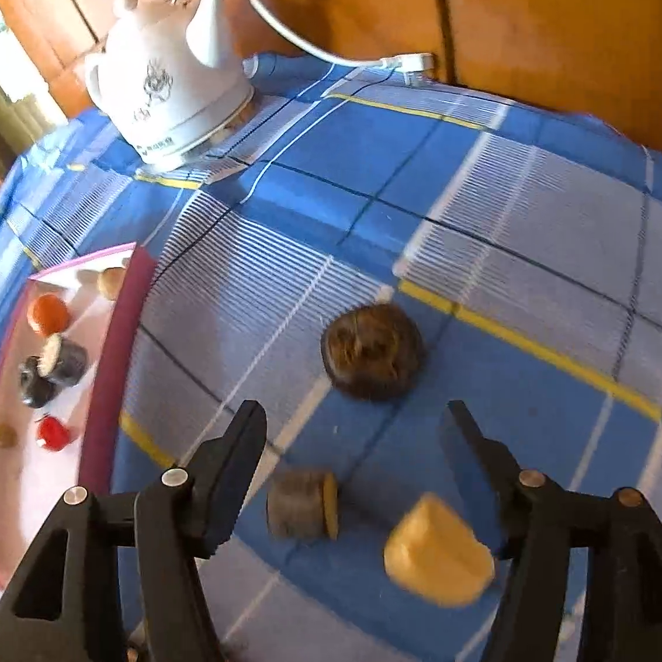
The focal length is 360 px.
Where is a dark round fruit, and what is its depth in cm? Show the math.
Position in the image: (371, 349)
Edges: (325, 369), (421, 338)
Span in the image = sqrt((421 - 325)**2 + (369 - 338)**2) = 101 px
Real span ~ 4.6 cm
Distance from the camera = focal length * real span / span in the image = 360 * 4.6 / 101 = 16.4 cm
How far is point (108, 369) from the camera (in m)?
0.181
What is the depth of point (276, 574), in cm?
13.5
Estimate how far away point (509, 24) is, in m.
0.214
